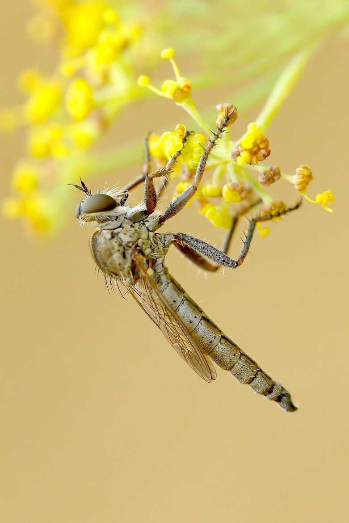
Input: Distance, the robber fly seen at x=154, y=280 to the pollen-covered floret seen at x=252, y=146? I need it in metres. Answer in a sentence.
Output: A straight line from the robber fly seen at x=154, y=280 to the pollen-covered floret seen at x=252, y=146 would be 0.013 m long.
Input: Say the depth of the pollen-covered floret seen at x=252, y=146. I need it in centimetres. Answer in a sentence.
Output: The pollen-covered floret seen at x=252, y=146 has a depth from the camera of 4.9 cm.
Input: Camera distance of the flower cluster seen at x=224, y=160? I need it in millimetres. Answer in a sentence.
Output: The distance from the camera to the flower cluster seen at x=224, y=160 is 50 mm.
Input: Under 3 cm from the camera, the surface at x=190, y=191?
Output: no
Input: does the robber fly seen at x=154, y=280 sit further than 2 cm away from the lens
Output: yes
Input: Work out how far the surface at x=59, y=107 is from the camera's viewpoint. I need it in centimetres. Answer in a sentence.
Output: Seen from the camera, the surface at x=59, y=107 lies at a depth of 6.3 cm.
